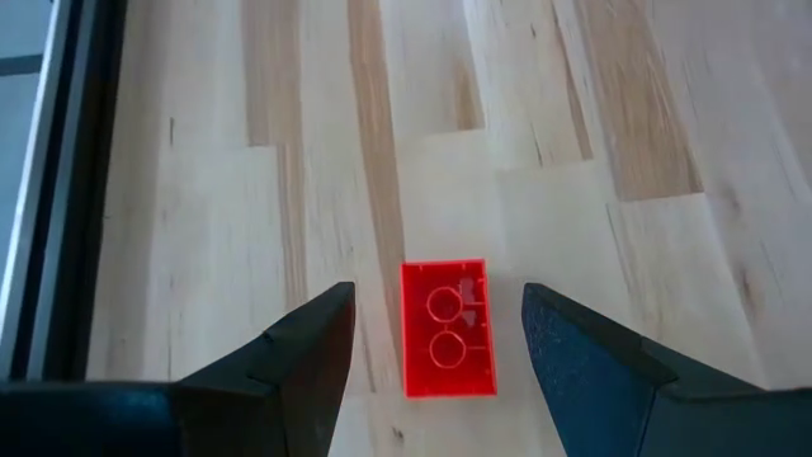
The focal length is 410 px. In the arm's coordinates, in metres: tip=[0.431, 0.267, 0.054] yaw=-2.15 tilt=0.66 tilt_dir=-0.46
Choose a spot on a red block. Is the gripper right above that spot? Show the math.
Red block: pixel (449, 367)
Going straight down, the gripper lands at: (448, 320)
Error right in the picture ~ 0.000 m
Error up in the picture ~ -0.016 m
Picture right, in the arm's axes = (cos(yaw), sin(yaw)) = (cos(-2.15), sin(-2.15)) = (-0.547, -0.837)
Picture up, in the arm's axes = (-sin(yaw), cos(yaw)) = (0.837, -0.547)
Move = error right * picture right + error up * picture up = 0.000 * (-0.547, -0.837) + (-0.016) * (0.837, -0.547) = (-0.013, 0.009) m
New position = tip + move = (0.431, 0.267) + (-0.013, 0.009) = (0.418, 0.276) m
Length of the move = sqrt((-0.013)**2 + 0.009**2) = 0.016 m
Lined up (within 0.02 m)? 0.016 < 0.02, so yes
